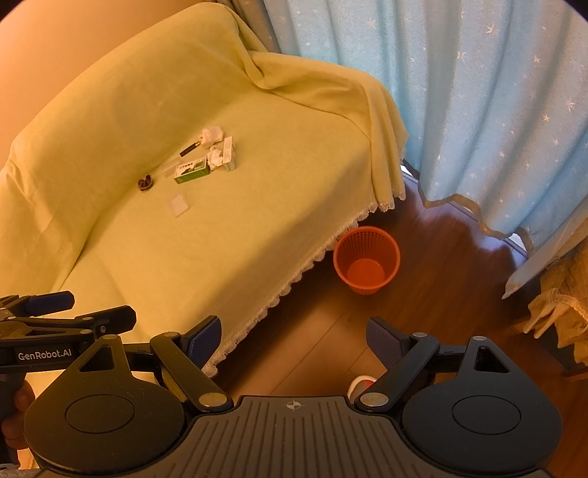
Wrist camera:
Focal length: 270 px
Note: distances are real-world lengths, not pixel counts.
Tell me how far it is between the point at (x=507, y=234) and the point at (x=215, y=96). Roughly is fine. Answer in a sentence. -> In the real scene, the point at (x=507, y=234) and the point at (x=215, y=96) are separated by 1214 millimeters, point to point.
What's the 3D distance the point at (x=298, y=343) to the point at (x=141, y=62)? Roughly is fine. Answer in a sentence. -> Between the point at (x=298, y=343) and the point at (x=141, y=62), the distance is 1094 millimeters.
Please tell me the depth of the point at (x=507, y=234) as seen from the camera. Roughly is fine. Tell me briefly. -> The depth of the point at (x=507, y=234) is 801 millimeters.
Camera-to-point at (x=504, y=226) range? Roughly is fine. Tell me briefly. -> The point at (x=504, y=226) is at a depth of 774 millimeters.
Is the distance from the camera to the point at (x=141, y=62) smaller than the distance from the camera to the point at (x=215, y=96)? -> yes
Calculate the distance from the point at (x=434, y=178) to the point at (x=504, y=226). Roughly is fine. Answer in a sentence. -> As the crow flies, the point at (x=434, y=178) to the point at (x=504, y=226) is 325 millimeters.
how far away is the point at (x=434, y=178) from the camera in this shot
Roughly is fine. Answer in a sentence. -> From the look of it, the point at (x=434, y=178) is 829 millimeters from the camera.
